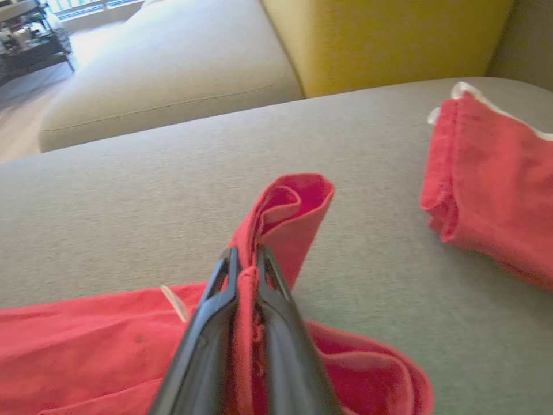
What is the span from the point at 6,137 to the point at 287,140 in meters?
1.73

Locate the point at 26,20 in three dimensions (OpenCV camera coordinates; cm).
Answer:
(-203.3, -154.1, 203.4)

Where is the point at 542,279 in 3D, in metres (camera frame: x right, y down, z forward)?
(0.144, 0.039, 0.167)

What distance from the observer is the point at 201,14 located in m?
0.93

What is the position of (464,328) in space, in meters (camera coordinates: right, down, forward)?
(0.105, 0.068, 0.171)

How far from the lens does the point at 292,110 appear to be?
0.37 m

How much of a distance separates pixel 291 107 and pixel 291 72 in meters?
0.25

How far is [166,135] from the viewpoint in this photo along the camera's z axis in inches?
13.92

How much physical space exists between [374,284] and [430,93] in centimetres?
30.6

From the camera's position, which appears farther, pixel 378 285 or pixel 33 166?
pixel 33 166

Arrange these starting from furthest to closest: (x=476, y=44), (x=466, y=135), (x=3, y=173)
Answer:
1. (x=476, y=44)
2. (x=3, y=173)
3. (x=466, y=135)

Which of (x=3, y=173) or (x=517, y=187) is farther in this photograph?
(x=3, y=173)

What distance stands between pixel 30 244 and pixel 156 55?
61.9 cm

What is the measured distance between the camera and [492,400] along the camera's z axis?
0.491 ft

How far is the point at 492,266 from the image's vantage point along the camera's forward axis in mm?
195

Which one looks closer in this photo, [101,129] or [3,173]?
[3,173]

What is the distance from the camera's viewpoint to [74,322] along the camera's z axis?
0.542 feet

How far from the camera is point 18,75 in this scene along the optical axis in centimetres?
179.4

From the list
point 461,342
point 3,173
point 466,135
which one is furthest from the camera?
point 3,173

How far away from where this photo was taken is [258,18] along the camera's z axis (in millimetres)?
824

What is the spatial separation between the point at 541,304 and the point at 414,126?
0.644 feet

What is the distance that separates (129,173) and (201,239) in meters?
0.14

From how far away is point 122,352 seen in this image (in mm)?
147
